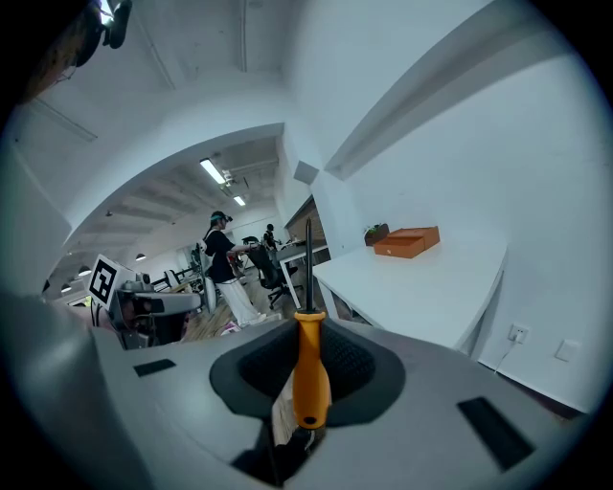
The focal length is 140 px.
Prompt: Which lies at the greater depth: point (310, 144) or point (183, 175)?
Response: point (183, 175)

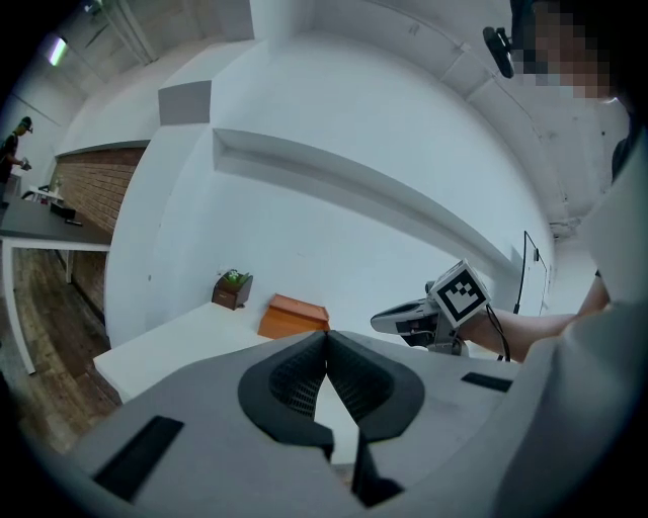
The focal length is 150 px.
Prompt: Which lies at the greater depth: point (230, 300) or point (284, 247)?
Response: point (284, 247)

